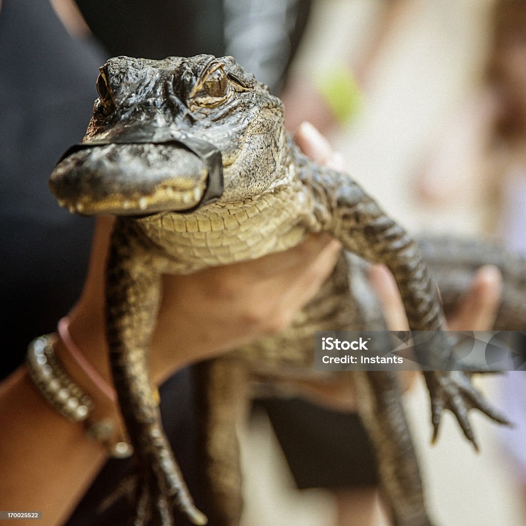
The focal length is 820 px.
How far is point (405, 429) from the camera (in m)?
0.412
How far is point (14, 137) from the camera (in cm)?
32.6
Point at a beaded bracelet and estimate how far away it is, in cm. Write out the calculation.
Pixel: (68, 393)
Edge pixels: (28, 347), (123, 457)
Size in the image = sqrt((123 - 28)^2 + (457 - 347)^2) = 145 px
Actual size: about 6.2 cm
Distance = focal length * actual size / size in the image = 820 * 6.2 / 145 = 35.1 cm
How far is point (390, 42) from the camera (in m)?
0.385
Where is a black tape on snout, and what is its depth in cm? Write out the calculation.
Pixel: (183, 141)
Edge pixels: (72, 145), (222, 173)
Size in the image = sqrt((222 - 72)^2 + (173 - 145)^2) = 153 px
Actual size: about 4.9 cm
Distance = focal length * actual size / size in the image = 820 * 4.9 / 153 = 26.3 cm
